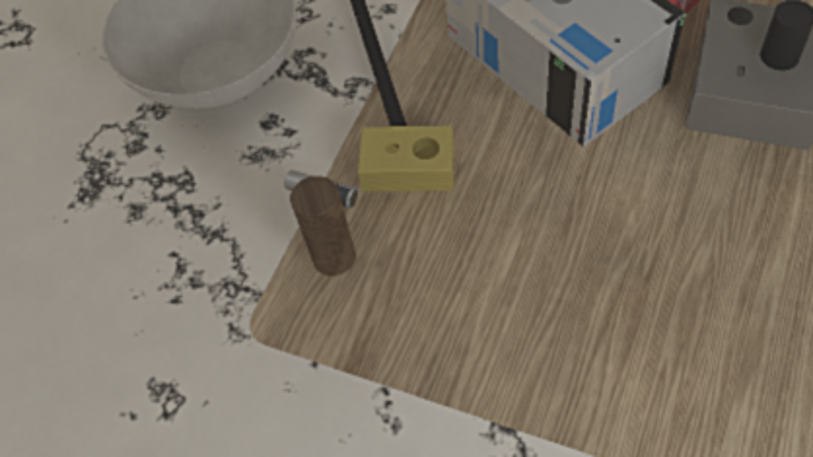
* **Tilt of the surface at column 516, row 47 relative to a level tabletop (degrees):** 90
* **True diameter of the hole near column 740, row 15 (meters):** 0.018
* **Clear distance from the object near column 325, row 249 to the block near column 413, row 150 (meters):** 0.040
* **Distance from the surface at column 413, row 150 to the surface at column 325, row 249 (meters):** 0.103
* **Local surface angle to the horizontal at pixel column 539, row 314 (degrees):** 0
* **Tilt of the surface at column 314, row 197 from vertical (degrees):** 90
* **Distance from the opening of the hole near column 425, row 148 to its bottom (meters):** 0.012
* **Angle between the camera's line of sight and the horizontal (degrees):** 57
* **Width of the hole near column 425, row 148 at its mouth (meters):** 0.019
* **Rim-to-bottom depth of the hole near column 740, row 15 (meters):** 0.011
